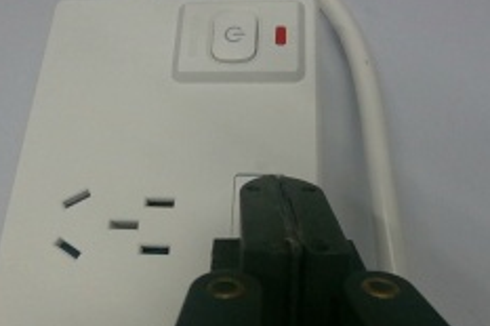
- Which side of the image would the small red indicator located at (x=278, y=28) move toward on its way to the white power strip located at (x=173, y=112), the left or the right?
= left
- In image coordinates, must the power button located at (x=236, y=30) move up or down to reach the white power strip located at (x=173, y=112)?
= down
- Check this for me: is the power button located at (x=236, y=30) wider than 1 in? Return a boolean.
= false
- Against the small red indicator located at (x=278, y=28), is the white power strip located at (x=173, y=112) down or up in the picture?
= down
